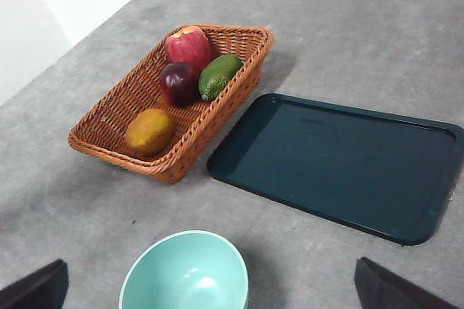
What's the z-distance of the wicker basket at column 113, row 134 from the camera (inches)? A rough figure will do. 23 inches
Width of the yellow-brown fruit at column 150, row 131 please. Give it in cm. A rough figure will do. 7 centimetres
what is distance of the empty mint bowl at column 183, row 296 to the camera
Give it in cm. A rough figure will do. 39 centimetres
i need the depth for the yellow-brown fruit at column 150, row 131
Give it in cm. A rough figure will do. 51 centimetres
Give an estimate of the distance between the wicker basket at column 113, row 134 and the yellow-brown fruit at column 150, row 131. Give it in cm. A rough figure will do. 10 centimetres
